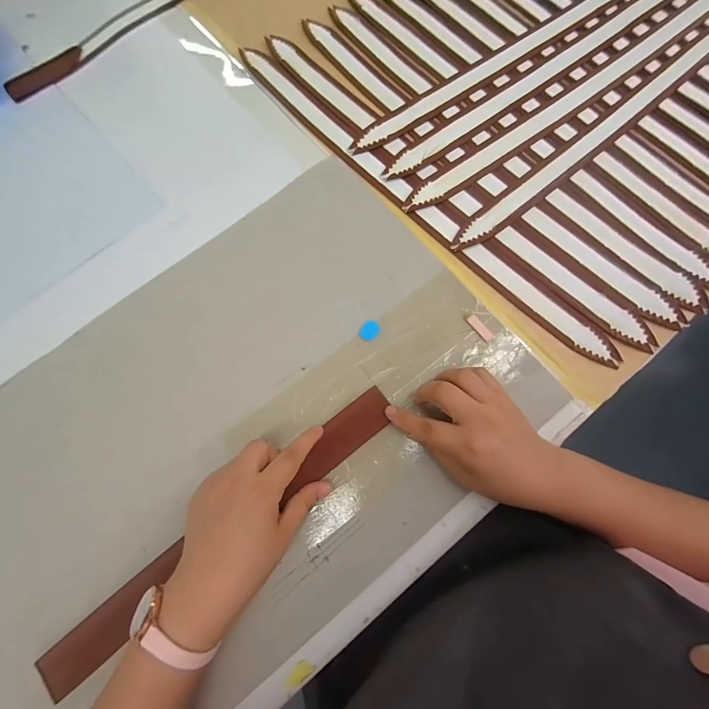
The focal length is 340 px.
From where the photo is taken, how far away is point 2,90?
1.436ft

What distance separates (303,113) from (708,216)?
18.36 inches

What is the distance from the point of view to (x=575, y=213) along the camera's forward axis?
366 millimetres

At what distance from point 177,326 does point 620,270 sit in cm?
45.2

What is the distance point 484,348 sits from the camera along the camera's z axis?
334 millimetres

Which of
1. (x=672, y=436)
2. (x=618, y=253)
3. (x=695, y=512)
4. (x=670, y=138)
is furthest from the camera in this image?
(x=672, y=436)

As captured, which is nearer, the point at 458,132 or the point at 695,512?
the point at 695,512

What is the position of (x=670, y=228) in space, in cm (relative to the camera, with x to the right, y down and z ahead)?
(33.5, -13.4, 36.1)

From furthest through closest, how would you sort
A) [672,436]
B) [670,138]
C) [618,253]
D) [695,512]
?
[672,436], [670,138], [618,253], [695,512]

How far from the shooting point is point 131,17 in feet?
1.50

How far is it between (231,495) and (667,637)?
0.889 ft

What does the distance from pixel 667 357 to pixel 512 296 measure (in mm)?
1589

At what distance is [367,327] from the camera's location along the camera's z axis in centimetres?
34.2

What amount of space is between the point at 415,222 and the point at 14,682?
548mm

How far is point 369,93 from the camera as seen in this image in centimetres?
41.8

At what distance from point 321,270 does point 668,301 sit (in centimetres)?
34.6

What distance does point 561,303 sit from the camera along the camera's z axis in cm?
34.0

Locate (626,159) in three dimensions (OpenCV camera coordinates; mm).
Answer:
(305, -218, 381)

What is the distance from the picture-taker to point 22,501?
32.5 centimetres

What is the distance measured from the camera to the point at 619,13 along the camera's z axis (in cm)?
44.0

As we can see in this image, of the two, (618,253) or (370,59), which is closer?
(618,253)

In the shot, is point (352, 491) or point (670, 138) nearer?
point (352, 491)

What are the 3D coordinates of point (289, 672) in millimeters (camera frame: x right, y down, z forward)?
(-52, 253, 271)
